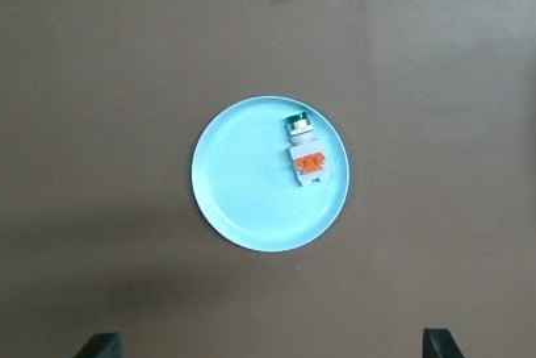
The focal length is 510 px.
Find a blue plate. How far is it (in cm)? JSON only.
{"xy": [252, 199], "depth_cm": 61.1}
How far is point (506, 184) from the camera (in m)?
0.613
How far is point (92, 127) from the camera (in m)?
0.605
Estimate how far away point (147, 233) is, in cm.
62.0
